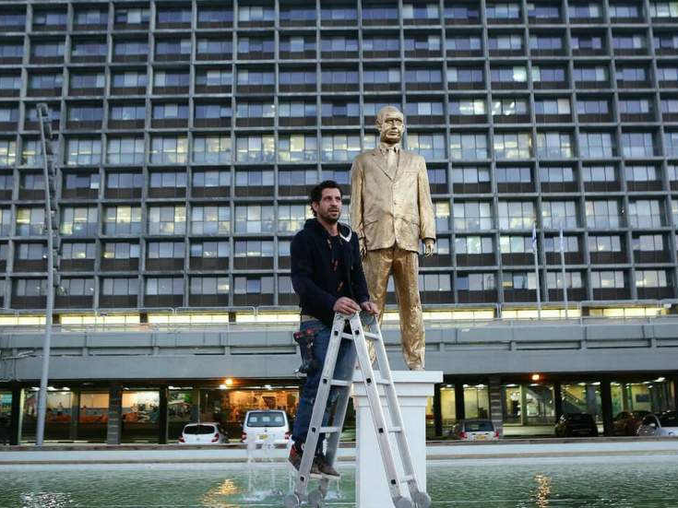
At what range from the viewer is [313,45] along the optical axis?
232 ft

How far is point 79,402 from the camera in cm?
5726

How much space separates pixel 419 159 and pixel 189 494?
831 cm

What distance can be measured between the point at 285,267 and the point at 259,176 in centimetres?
905

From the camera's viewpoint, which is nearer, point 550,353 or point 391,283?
point 550,353

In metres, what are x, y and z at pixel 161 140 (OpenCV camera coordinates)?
(-16.42, -10.52, 68.27)

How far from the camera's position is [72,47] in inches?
2765

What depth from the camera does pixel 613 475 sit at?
1699 centimetres

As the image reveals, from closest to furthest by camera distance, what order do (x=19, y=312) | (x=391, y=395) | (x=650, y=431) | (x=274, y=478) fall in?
(x=391, y=395), (x=274, y=478), (x=650, y=431), (x=19, y=312)

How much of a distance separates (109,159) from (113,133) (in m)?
2.39

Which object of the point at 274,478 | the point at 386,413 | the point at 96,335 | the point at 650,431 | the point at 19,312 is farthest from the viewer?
the point at 19,312

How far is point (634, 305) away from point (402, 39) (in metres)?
32.1

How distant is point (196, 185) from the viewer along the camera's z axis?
67.4 m

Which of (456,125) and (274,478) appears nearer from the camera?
(274,478)

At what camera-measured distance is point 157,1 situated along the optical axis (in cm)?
7057

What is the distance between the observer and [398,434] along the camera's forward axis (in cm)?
588

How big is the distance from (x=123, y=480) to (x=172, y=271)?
161 ft

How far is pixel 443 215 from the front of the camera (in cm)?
6742

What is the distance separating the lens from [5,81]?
69.4 meters

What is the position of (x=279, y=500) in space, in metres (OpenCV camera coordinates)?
(-1.04, 4.34, 13.01)

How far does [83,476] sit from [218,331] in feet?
68.3

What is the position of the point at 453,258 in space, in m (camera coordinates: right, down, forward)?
(10.25, 0.41, 66.30)

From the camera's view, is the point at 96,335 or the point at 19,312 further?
the point at 19,312
